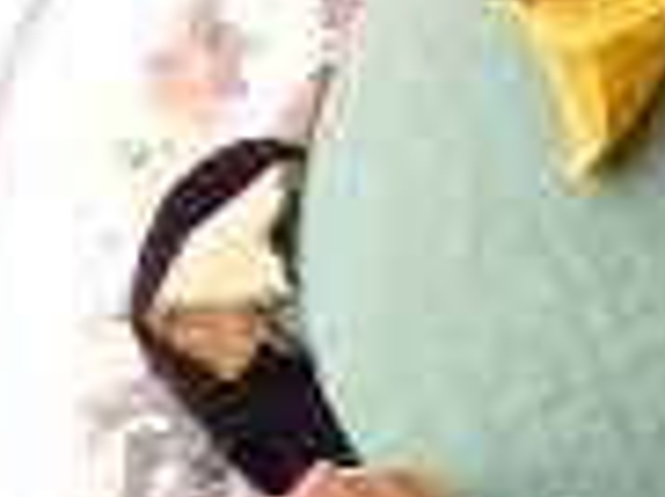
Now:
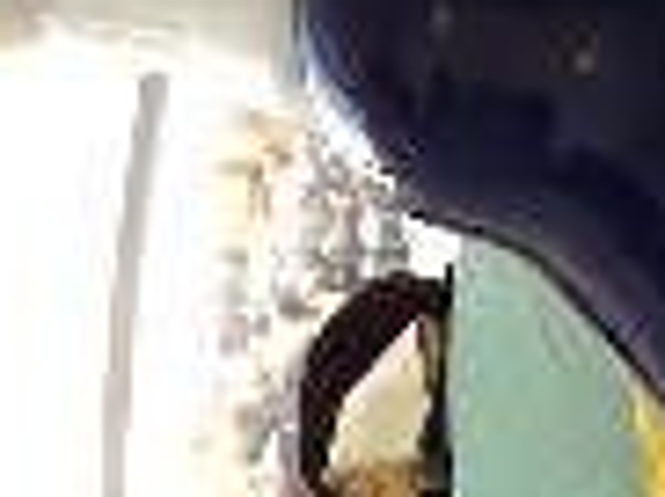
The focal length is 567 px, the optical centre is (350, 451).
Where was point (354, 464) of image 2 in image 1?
[187, 302]
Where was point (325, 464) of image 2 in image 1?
[155, 305]
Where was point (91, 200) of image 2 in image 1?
out of view
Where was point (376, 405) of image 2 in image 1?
[224, 240]
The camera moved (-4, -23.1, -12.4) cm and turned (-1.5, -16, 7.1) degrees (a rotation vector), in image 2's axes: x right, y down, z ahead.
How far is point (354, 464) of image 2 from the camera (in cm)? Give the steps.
Match in image 1: (187, 302)
Lens distortion: too large to triangulate
Depth by eye ≈ 89.5 cm
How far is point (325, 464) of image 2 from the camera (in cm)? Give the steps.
Match in image 1: (155, 305)
Lens distortion: too large to triangulate
Depth by eye ≈ 94.7 cm
